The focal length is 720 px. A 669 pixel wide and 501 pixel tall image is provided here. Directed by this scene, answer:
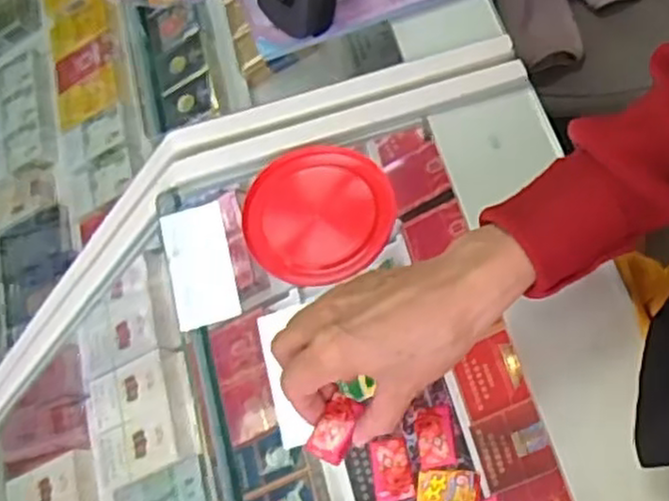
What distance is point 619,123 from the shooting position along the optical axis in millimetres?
351

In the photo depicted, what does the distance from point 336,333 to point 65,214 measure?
0.58 m

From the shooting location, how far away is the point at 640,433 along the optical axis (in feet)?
1.17

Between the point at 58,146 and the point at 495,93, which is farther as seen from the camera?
the point at 58,146

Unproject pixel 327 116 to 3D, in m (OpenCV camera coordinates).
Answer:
(0.000, -0.096, 0.532)

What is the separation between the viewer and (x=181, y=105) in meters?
0.82

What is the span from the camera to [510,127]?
1.650 ft

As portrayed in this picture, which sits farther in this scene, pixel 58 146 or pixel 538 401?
pixel 58 146

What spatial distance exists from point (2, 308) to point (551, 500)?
63.4 cm

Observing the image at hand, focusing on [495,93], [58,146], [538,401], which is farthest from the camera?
[58,146]

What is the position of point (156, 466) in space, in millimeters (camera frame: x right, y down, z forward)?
(-154, 198, 694)

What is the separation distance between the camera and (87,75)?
0.92 m

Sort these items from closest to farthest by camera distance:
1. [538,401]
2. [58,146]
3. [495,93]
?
[538,401] < [495,93] < [58,146]

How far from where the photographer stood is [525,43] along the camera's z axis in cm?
100.9

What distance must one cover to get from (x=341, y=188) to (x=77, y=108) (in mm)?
517

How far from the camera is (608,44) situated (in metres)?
1.00

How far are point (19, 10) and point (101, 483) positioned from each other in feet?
2.08

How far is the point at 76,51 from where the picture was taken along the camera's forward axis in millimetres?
934

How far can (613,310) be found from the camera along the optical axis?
0.43 metres

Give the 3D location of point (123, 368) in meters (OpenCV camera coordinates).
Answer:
(-0.194, 0.115, 0.746)

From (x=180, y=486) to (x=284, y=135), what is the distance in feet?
1.13

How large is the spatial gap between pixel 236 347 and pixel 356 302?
331mm
